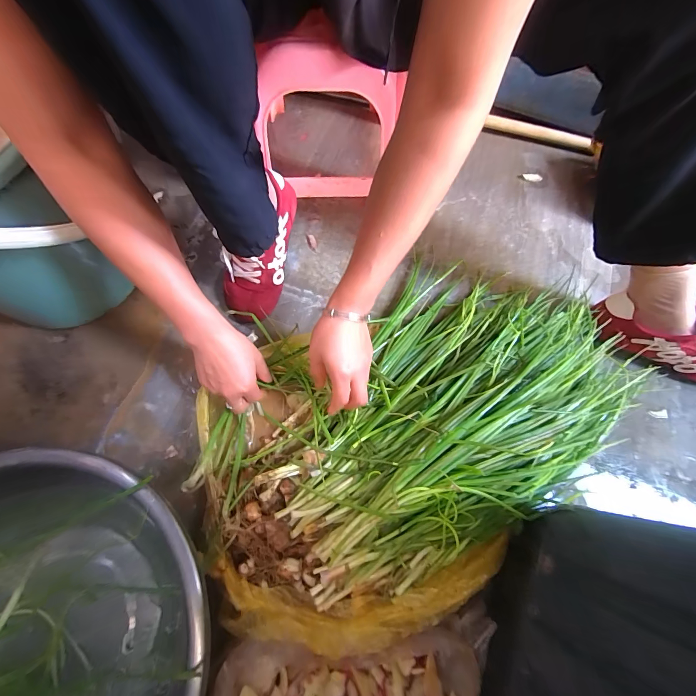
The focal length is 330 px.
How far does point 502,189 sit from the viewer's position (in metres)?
0.67

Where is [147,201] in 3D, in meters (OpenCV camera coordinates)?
(-0.203, -0.149, 0.339)

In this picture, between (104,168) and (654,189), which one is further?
(654,189)

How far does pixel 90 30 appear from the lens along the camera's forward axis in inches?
6.27

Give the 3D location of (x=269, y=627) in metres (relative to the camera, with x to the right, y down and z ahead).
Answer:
(-0.082, 0.293, 0.350)

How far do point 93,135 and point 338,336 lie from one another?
0.937ft

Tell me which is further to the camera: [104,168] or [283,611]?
[283,611]

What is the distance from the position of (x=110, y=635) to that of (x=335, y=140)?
85.8 centimetres

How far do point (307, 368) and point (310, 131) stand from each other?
536 mm

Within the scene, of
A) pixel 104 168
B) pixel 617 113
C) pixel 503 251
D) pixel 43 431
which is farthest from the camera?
pixel 503 251

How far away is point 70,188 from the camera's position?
29.1 centimetres

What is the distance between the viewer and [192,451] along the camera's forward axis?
1.604 feet

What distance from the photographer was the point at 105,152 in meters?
0.30

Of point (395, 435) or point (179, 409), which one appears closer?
point (395, 435)

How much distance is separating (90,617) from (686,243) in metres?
0.78

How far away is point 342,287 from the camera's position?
0.37 m

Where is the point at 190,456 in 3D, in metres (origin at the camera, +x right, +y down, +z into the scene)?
(-0.230, 0.158, 0.486)

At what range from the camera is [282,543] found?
0.39 metres

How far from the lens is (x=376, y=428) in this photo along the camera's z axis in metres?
0.44

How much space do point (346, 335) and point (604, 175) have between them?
1.179 feet

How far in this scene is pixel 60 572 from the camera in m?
0.37

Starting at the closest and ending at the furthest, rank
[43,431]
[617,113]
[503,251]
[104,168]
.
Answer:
[104,168] → [617,113] → [43,431] → [503,251]

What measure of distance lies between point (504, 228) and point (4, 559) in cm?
85.6
